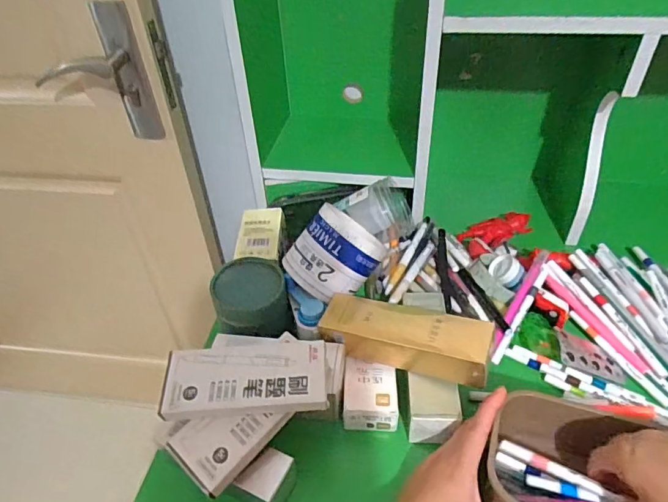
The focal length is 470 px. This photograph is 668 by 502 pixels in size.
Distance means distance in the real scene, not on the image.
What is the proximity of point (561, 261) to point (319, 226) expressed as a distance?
0.330 meters

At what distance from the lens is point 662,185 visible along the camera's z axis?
0.765 m

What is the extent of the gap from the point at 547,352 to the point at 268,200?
1.361 ft

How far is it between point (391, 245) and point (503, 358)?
8.21 inches

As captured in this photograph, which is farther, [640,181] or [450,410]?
[640,181]

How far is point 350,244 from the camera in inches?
20.53

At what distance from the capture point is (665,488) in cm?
32.6

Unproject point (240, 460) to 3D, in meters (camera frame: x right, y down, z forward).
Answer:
(-0.082, 0.183, 0.415)

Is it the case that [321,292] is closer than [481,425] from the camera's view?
No

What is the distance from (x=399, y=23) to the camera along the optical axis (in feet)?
2.296

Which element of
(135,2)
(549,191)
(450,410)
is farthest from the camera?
(549,191)

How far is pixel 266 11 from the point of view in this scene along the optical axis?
0.703 meters

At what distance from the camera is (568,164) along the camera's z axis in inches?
28.91

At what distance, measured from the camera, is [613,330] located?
0.543 meters

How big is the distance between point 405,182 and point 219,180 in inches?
16.45

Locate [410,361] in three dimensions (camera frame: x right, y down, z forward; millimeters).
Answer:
(79, 114, 490)

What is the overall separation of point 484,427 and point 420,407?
67 millimetres

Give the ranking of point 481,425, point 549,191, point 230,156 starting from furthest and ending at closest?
point 230,156 > point 549,191 > point 481,425

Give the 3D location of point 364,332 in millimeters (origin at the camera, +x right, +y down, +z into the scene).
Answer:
(31, 84, 486)

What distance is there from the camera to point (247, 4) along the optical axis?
681 millimetres

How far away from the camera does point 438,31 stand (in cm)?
51.6

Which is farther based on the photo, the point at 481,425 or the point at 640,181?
the point at 640,181

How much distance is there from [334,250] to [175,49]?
48.6cm
